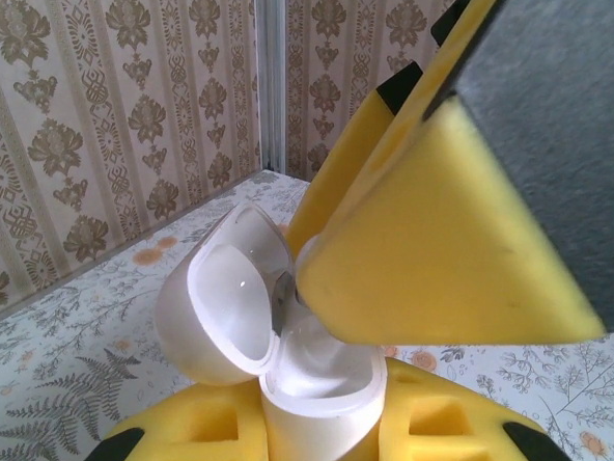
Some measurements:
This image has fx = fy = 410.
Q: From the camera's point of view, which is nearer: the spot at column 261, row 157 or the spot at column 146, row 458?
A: spot at column 146, row 458
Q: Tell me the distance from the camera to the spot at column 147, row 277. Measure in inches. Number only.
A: 22
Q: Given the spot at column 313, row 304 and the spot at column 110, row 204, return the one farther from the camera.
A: spot at column 110, row 204
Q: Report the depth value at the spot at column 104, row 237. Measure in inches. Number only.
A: 24
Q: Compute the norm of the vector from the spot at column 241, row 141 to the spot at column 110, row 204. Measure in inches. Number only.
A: 12
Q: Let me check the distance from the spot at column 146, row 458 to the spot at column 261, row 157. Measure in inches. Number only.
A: 34
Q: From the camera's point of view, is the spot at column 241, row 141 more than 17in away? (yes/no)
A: Yes.
